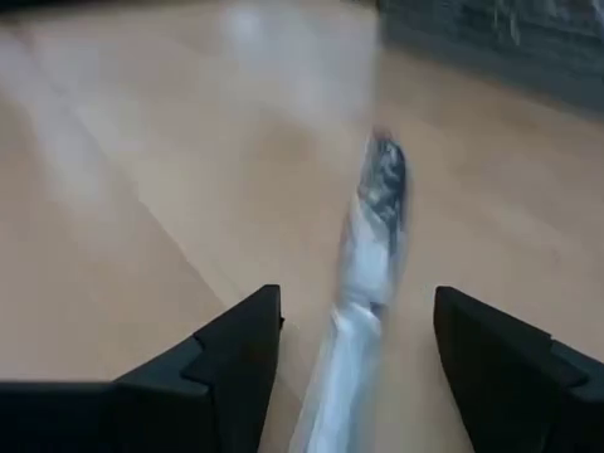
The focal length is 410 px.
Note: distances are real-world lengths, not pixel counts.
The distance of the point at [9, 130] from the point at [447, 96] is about two hundred twenty-two millimetres.
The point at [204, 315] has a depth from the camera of one hundred eleven millimetres.
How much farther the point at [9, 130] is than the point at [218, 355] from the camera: one hundred twenty-eight millimetres.
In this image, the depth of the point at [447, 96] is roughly two hundred twenty-five millimetres.
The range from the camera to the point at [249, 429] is seventy-six millimetres.
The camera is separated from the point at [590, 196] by one hundred fifty-one millimetres.
